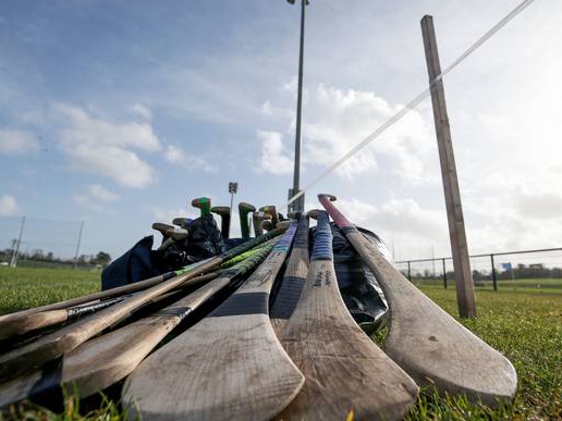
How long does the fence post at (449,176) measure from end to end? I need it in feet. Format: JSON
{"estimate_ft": 3.5}
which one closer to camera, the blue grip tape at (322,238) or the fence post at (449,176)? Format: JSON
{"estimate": "blue grip tape"}
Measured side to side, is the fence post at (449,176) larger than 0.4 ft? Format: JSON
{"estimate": false}
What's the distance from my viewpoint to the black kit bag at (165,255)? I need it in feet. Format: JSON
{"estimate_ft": 4.7}
